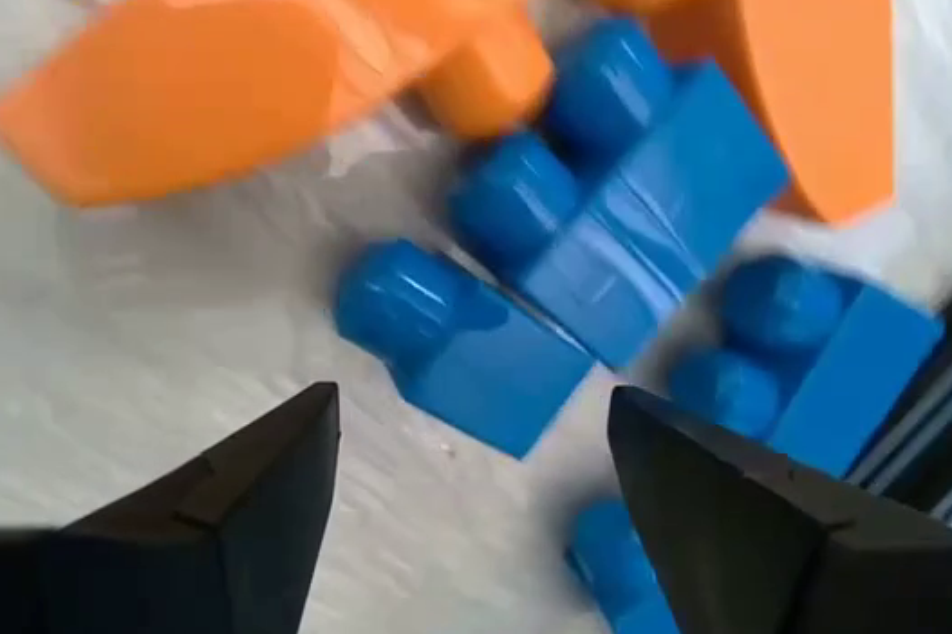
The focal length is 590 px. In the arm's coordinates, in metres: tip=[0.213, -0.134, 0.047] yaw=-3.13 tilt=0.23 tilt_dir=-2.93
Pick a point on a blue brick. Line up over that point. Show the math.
Blue brick: at (463, 354)
Going straight down, the gripper lands at: (446, 366)
Error right in the picture: about 0.004 m
Error up in the picture: about 0.002 m
Picture right, in the arm's axes = (cos(yaw), sin(yaw)) = (cos(-3.13), sin(-3.13)) = (-1.000, -0.012)
Picture up, in the arm's axes = (-sin(yaw), cos(yaw)) = (0.012, -1.000)
Move = error right * picture right + error up * picture up = 0.004 * (-1.000, -0.012) + 0.002 * (0.012, -1.000) = (-0.004, -0.002) m
Target = tip + move = (0.213, -0.134) + (-0.004, -0.002) = (0.209, -0.136) m
Length of the move = sqrt((-0.004)^2 + (-0.002)^2) = 0.004 m
Already lined up (within 0.02 m)? 0.004 < 0.02, so yes
